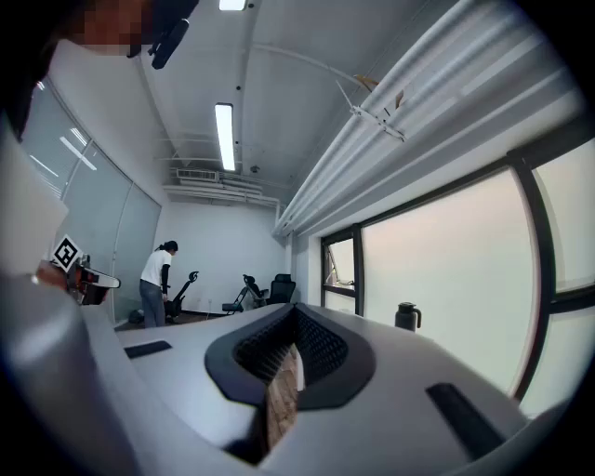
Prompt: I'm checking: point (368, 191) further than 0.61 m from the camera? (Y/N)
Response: Y.

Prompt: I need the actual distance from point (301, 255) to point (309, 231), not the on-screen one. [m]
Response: 0.55 m.

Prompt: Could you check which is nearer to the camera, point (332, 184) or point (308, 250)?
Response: Point (332, 184).

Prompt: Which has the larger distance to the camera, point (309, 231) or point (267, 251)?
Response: Point (267, 251).

